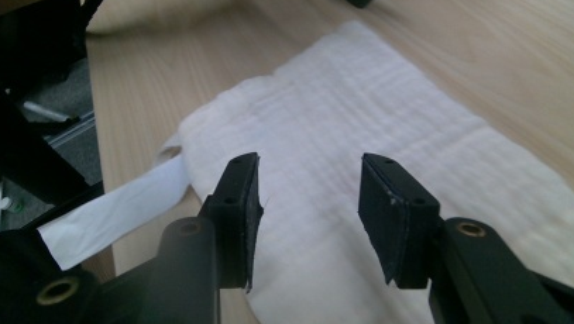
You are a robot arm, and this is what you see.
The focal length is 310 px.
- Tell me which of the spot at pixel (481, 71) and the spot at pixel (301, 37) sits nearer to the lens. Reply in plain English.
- the spot at pixel (481, 71)
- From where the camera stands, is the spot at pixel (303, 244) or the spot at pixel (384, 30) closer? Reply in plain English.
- Going with the spot at pixel (303, 244).
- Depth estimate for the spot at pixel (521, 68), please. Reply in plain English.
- Approximately 172 millimeters.
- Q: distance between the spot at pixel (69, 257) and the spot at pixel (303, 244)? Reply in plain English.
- It's about 139 millimeters.
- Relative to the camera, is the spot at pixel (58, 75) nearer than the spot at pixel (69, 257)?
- No
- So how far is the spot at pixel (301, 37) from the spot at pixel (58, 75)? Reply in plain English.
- Around 1687 millimeters.
